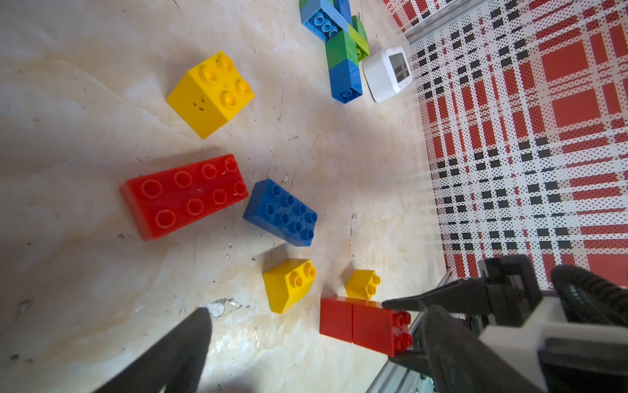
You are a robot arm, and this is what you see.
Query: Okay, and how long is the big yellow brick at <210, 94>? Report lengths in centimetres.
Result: about 4.7 cm
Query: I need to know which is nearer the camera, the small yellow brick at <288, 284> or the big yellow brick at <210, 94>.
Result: the big yellow brick
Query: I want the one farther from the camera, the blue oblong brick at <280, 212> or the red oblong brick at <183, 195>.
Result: the blue oblong brick
